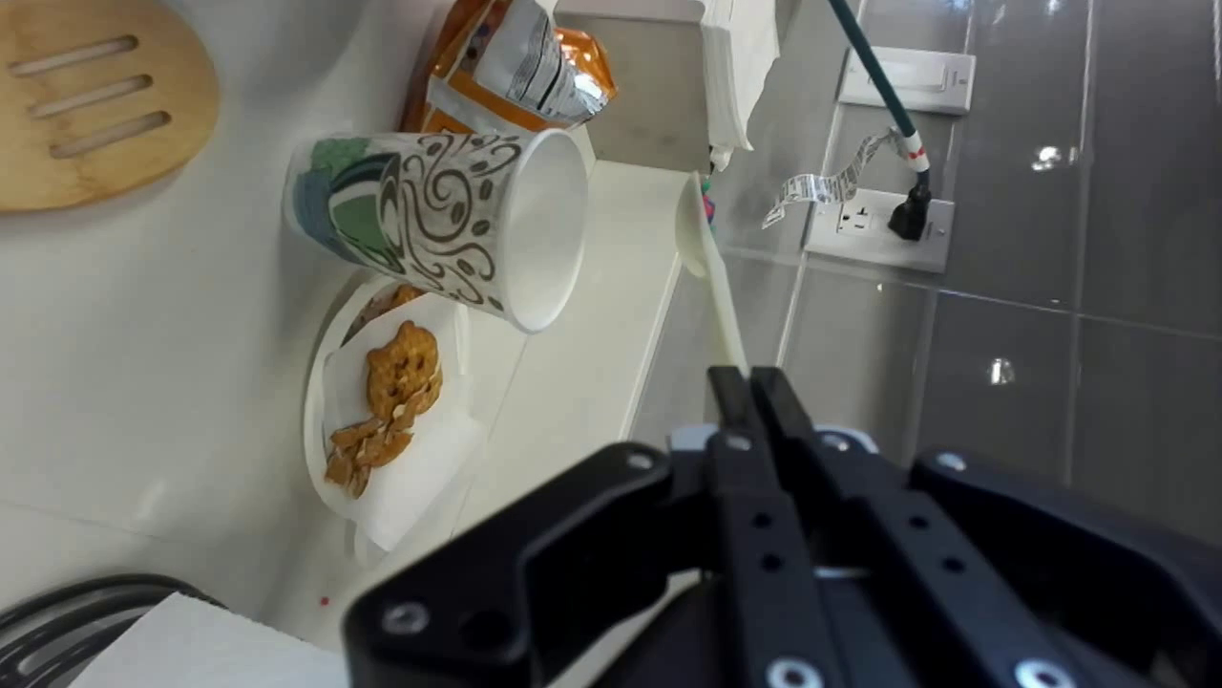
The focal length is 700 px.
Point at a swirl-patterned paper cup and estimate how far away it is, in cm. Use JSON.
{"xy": [443, 208], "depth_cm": 27.1}
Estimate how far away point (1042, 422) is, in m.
0.509
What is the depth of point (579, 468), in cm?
12.0
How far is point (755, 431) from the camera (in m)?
0.140
